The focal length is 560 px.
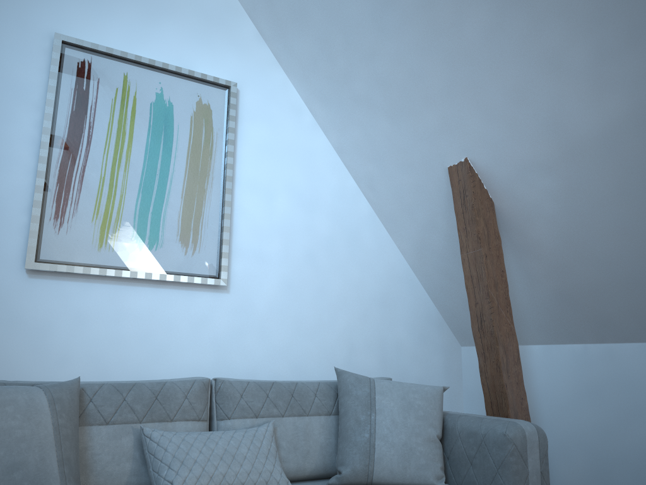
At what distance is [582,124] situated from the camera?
2.36 m

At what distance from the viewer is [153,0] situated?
3.11 meters

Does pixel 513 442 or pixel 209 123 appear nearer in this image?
pixel 513 442

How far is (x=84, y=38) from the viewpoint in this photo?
9.45 ft

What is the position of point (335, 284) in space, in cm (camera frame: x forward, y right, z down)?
(340, 8, 26)

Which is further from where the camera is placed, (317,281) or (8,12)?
(317,281)

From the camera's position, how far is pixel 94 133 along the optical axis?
2791mm

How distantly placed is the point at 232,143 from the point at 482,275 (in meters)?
1.54

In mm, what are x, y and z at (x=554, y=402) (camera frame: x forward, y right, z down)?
(3163, 1311, 904)

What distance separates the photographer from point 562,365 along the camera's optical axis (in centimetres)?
315

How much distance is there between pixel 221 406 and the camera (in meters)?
2.29

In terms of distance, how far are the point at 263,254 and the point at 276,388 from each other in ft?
3.14

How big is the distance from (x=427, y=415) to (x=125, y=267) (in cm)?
159

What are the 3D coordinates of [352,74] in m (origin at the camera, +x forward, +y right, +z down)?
(3.09, 0.17, -0.93)

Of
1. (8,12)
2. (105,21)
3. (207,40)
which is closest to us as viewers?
(8,12)

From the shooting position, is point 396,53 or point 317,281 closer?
point 396,53

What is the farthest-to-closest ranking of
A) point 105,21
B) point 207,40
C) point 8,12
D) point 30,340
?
point 207,40 → point 105,21 → point 8,12 → point 30,340

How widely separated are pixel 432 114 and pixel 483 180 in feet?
1.41

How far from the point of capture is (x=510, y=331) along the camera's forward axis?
9.23 feet

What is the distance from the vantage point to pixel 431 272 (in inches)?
142

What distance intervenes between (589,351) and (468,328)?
0.81m

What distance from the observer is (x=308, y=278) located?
130 inches

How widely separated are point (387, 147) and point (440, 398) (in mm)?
1456
